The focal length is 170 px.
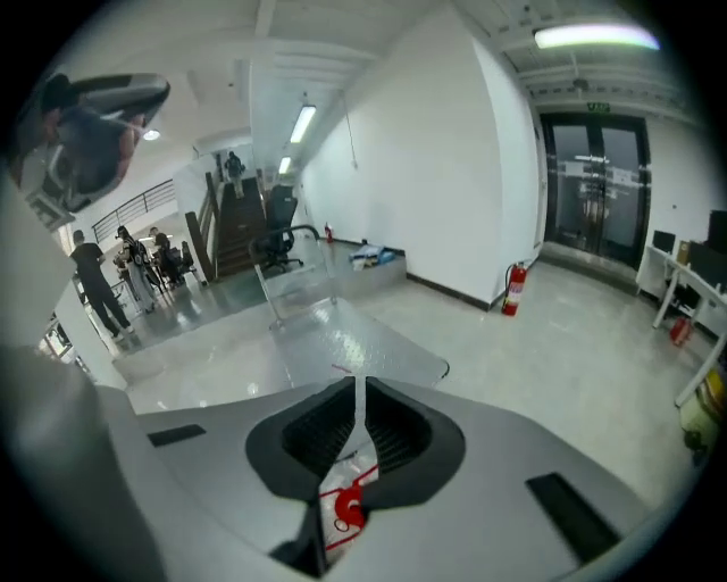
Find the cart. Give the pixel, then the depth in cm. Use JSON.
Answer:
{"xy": [340, 334], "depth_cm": 102.7}

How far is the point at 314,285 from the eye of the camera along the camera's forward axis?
60.46 inches

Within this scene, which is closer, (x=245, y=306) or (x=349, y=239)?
(x=245, y=306)

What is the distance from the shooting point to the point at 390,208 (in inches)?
73.23

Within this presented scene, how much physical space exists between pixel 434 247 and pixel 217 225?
4.525 metres

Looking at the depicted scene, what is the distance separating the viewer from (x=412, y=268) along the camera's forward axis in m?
1.921

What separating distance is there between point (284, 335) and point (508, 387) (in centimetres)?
137.9

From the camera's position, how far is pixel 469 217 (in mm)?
1131

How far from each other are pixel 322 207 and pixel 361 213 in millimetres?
1720

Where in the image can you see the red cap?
(348, 510)

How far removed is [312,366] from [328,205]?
333.1cm

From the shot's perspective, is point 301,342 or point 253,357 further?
point 253,357

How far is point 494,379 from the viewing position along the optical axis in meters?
0.752

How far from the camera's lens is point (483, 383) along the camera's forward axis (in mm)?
748

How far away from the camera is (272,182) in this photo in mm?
3998

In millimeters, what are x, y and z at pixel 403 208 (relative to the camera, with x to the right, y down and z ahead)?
(445, -921, 1689)

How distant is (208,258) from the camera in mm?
2353

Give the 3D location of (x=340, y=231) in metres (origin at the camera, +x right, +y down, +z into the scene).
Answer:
(-0.431, -1.259, 3.259)
